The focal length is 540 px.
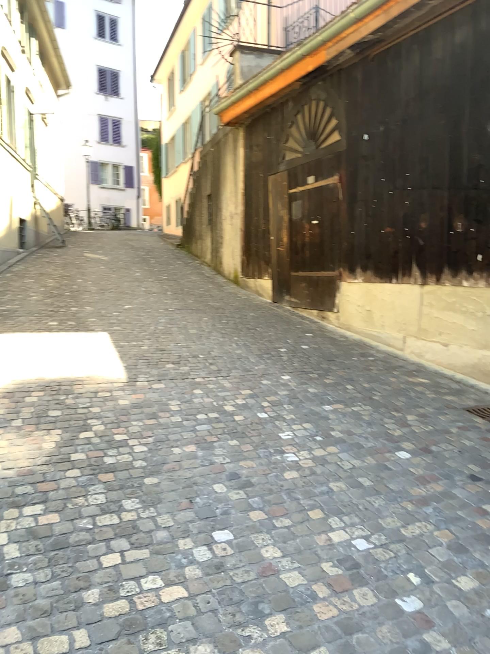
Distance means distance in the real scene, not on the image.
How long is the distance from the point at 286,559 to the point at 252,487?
652 millimetres

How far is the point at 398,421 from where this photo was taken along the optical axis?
166 inches

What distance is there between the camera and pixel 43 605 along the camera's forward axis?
2.13m

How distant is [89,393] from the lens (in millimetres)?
4379

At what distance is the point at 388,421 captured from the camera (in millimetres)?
4203

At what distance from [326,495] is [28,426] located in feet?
6.73

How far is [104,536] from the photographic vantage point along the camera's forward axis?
2.58 m

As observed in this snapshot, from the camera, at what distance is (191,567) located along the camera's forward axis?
2398mm

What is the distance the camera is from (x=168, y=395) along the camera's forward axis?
4.46m

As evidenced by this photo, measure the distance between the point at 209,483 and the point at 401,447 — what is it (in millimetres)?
1433

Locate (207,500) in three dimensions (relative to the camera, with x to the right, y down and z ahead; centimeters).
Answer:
(-21, 95, 293)

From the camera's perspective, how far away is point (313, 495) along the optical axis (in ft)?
10.0

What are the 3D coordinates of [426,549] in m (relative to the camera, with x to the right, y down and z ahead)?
(0.87, 1.08, 2.63)

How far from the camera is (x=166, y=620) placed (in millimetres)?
2080

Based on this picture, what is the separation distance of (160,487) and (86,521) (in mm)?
471

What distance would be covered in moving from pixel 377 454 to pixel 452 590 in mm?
1311

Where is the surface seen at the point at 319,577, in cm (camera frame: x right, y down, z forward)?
(32, 110, 238)
